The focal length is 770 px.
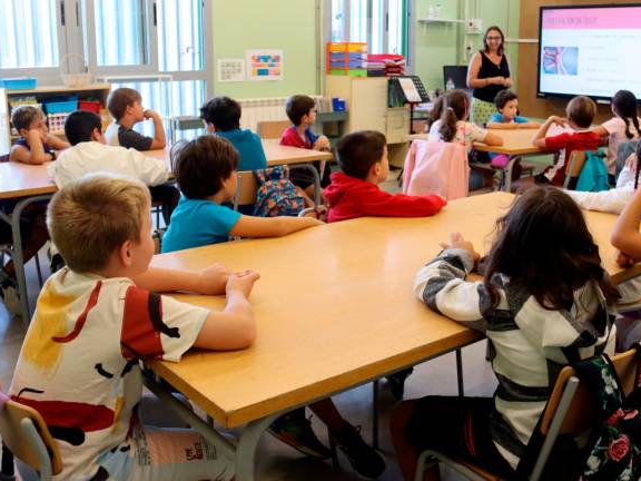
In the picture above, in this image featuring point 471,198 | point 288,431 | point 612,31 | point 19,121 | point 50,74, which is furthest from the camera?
point 612,31

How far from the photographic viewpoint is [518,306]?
1561 millimetres

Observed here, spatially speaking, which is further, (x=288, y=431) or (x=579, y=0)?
(x=579, y=0)

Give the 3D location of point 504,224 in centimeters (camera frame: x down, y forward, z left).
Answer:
(-3, 164, -40)

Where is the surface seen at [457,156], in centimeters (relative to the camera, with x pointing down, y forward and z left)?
(-48, 438, -79)

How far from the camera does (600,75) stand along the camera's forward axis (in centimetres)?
794

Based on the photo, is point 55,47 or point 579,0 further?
point 579,0

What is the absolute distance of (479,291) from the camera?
1640 mm

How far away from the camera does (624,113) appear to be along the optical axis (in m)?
5.24

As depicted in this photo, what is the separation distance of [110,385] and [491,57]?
6.17 meters

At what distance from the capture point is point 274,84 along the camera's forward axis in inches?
282

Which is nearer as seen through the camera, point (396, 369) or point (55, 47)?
point (396, 369)

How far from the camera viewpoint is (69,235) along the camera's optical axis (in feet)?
4.88

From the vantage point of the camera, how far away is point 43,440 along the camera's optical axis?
1.39m

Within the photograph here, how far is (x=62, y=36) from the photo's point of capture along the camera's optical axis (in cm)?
597

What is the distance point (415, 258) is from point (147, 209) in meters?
0.87

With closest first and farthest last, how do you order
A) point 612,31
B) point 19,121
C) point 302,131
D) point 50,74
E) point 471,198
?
point 471,198 < point 19,121 < point 302,131 < point 50,74 < point 612,31

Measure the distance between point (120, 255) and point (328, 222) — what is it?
4.40ft

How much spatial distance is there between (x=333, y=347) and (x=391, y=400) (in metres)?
1.43

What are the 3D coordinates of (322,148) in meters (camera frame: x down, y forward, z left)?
(-0.58, 4.88, -0.01)

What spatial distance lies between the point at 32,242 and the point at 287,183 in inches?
55.1

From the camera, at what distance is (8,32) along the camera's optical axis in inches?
228

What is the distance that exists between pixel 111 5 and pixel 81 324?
210 inches
